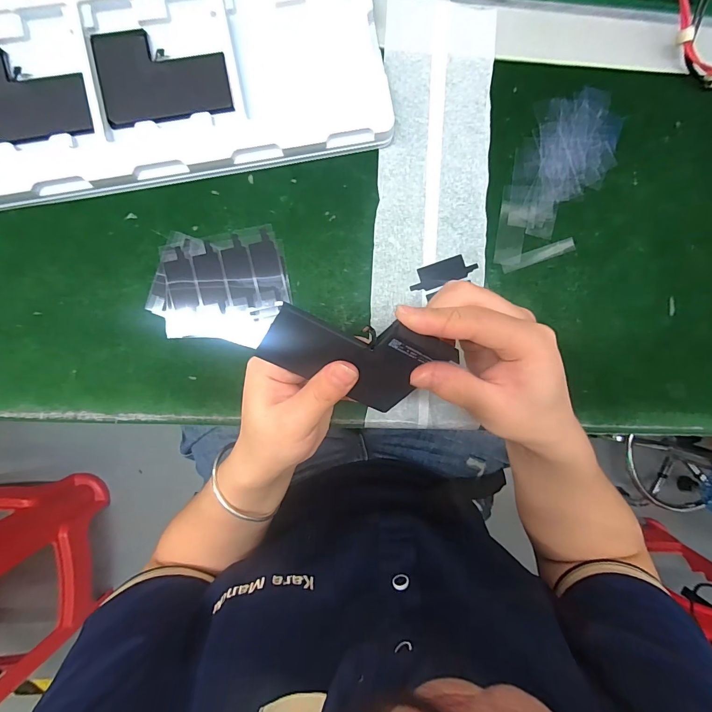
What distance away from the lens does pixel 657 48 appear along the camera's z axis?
30.6 centimetres

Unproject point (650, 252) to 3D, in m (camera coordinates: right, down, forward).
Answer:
(0.244, -0.086, 0.306)

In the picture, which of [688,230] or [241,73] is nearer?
[241,73]

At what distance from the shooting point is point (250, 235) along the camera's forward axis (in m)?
0.289

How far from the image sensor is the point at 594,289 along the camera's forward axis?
0.306 metres

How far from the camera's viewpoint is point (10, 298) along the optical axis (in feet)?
0.906

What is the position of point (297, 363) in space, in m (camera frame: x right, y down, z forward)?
(-0.033, 0.004, 0.207)

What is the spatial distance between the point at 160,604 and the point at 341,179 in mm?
336

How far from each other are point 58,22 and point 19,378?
0.257 meters

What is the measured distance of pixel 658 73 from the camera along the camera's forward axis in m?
0.303

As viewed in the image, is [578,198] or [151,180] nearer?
[151,180]

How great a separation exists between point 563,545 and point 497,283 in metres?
0.220

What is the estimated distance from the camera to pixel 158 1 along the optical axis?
0.876 feet

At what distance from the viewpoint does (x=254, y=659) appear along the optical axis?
0.672ft

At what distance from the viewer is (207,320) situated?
28.5cm

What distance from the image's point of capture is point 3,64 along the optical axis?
26.3cm

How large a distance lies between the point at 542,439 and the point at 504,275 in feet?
0.480

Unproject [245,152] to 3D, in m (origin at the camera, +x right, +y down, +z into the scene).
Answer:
(-0.080, -0.149, 0.270)

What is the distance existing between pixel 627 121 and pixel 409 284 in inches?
8.83

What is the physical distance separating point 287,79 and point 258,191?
0.082 meters
